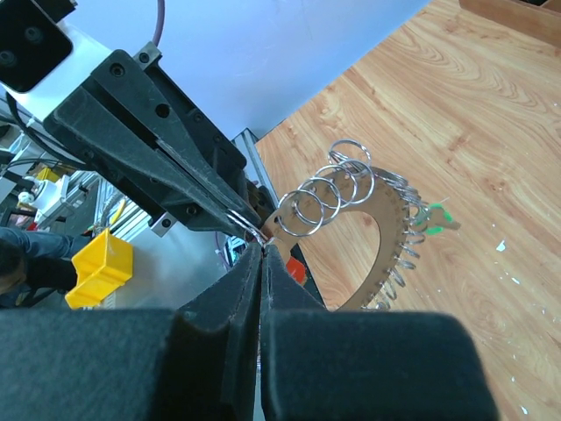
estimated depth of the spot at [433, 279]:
41.7 cm
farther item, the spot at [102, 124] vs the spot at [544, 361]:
the spot at [544, 361]
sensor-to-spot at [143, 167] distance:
17.2 cm
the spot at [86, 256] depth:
82.3 cm
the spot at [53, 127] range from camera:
18.2 cm
